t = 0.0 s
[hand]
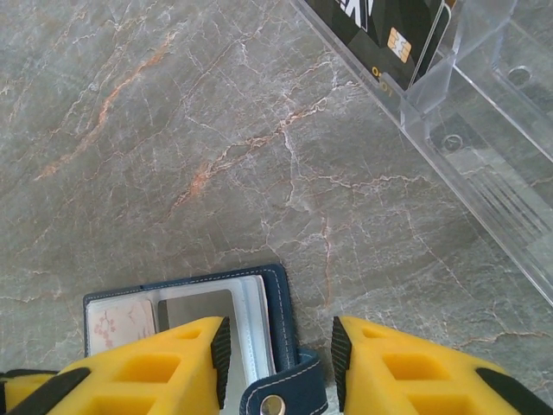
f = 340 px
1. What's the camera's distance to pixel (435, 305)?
That's 5.4 inches.
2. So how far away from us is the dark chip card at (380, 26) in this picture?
4.9 inches.
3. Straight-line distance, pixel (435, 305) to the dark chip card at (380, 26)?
Somewhere around 4.3 inches.
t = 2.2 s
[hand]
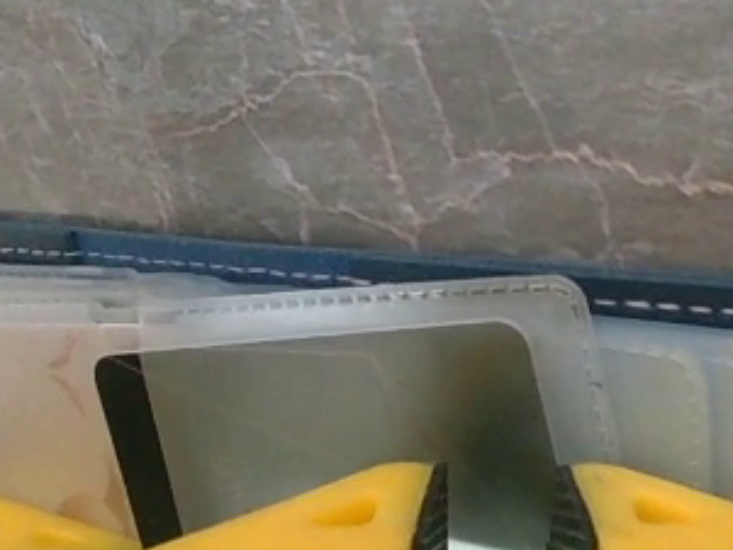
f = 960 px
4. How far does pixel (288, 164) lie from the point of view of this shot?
Roughly 4.3 inches.
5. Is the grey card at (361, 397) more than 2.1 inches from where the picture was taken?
Yes
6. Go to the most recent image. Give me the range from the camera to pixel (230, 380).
4.4 inches from the camera.
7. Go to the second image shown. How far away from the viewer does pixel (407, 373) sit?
It's 3.9 inches away.
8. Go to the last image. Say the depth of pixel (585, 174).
Roughly 3.5 inches from the viewpoint.
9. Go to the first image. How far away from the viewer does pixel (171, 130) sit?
The camera is 8.5 inches from pixel (171, 130).
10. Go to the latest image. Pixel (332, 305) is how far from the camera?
The depth is 4.1 inches.
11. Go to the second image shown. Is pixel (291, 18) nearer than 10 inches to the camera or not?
Yes
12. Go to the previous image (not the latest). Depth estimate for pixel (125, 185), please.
I'd say 9.1 inches.
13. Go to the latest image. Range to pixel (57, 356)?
Close to 5.0 inches.
